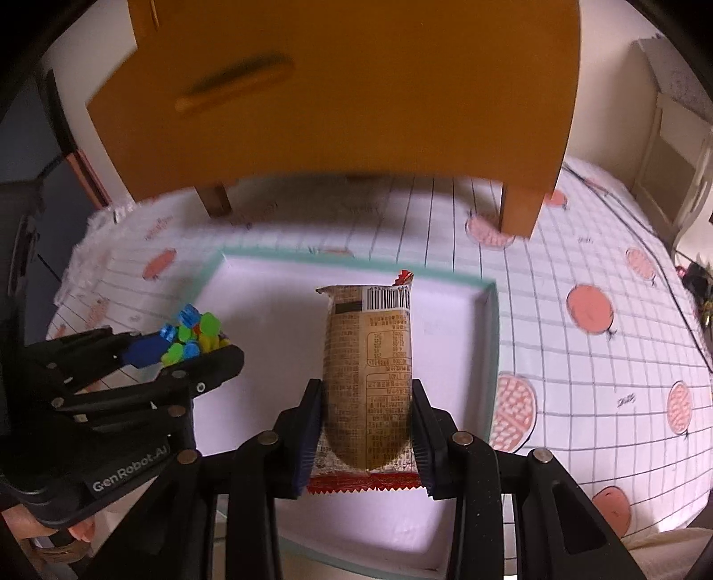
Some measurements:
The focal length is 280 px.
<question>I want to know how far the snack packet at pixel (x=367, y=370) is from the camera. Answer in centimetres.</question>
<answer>10.7 cm.</answer>
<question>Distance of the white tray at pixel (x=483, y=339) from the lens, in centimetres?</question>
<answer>21.2 cm.</answer>
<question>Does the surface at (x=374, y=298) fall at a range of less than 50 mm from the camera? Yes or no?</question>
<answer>No.</answer>
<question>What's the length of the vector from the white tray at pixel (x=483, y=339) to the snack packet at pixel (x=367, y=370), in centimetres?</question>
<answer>14.5 cm.</answer>
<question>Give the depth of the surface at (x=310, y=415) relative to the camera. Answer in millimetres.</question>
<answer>90 mm.</answer>
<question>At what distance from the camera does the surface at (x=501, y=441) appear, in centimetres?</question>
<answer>16.8 cm.</answer>
